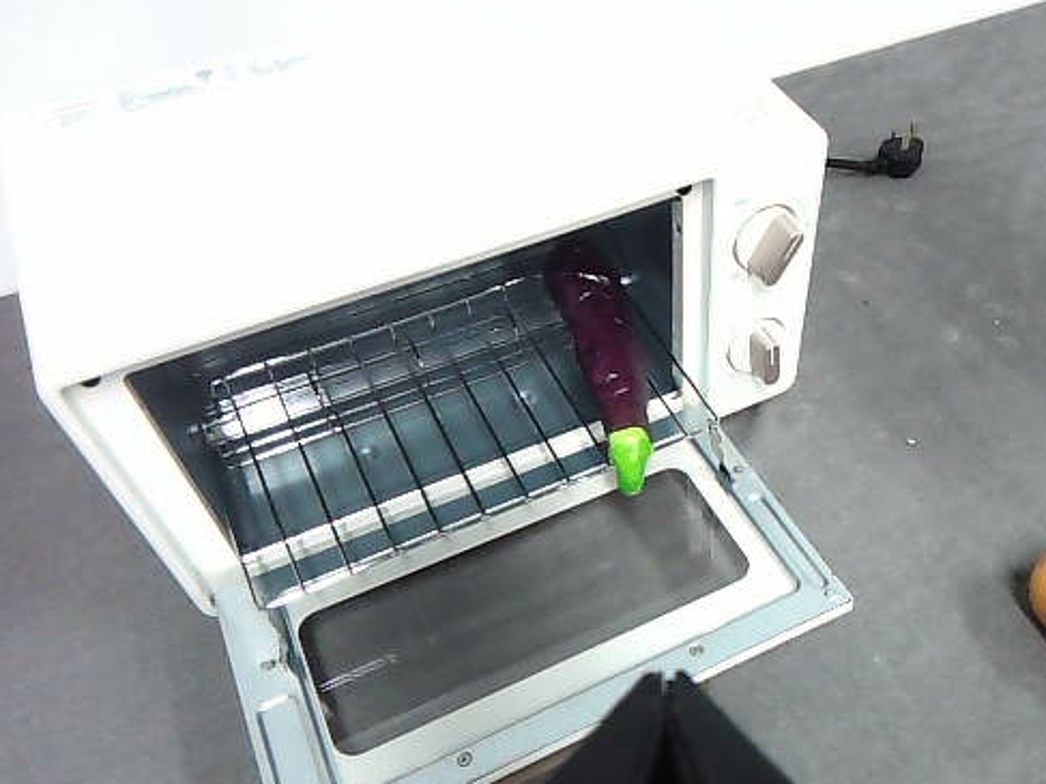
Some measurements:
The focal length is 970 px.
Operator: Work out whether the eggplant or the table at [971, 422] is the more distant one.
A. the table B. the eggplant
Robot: A.
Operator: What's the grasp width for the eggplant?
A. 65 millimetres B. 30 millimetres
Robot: B.
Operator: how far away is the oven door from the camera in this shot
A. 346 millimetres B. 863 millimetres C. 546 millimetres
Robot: C.
